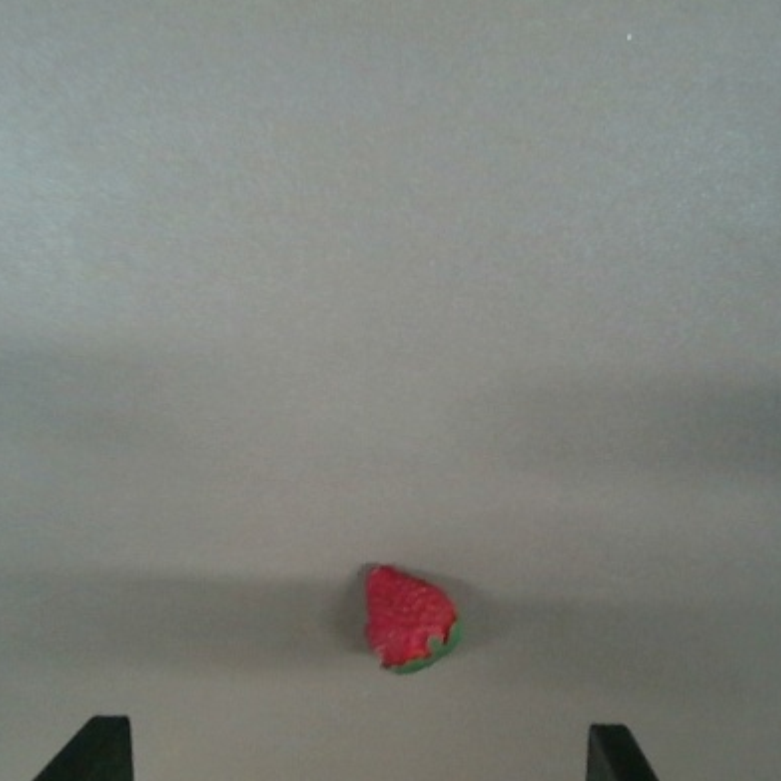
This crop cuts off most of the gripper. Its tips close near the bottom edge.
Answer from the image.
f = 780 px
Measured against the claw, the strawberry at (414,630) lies right.
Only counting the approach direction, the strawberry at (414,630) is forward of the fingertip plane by 8.7 centimetres.
